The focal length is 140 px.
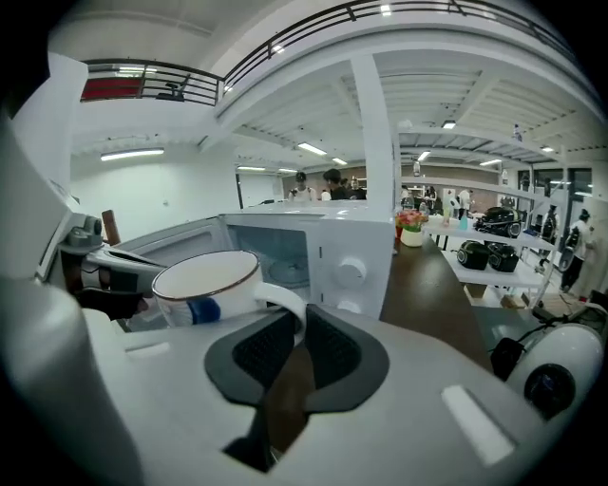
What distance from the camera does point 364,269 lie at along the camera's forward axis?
0.172m

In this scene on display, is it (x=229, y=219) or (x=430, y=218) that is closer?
(x=229, y=219)

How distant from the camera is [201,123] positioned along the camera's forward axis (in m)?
1.703

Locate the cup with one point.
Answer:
(204,286)

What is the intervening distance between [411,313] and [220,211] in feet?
13.320

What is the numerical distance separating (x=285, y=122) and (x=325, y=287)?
3311mm

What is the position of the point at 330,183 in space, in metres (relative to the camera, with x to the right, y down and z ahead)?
(0.314, -0.644, 1.577)

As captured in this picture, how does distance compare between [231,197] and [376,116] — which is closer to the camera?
[376,116]

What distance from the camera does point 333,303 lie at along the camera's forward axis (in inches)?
8.78

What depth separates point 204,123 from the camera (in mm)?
1735

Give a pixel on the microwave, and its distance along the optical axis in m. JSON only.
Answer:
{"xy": [348, 247], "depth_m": 0.180}

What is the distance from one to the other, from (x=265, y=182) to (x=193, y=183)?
8.179ft

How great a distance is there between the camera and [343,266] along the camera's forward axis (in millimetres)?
178

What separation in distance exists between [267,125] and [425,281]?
3.440 meters

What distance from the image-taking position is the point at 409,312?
289 millimetres

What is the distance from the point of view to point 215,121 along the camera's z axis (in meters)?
1.823

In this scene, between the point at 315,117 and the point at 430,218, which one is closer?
the point at 430,218

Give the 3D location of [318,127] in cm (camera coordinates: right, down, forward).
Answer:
(35.6, -250.8, 273.3)

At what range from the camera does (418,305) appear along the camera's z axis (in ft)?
0.995
